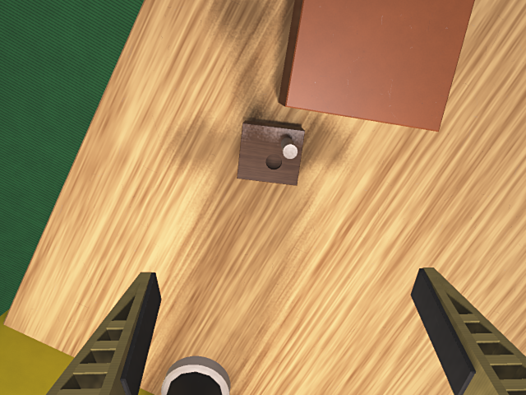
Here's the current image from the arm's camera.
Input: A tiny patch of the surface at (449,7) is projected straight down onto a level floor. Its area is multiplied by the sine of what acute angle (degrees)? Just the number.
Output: 90
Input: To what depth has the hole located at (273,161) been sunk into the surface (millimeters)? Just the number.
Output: 7
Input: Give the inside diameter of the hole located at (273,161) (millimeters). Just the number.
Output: 17
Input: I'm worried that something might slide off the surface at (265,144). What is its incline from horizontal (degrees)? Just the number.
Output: 0
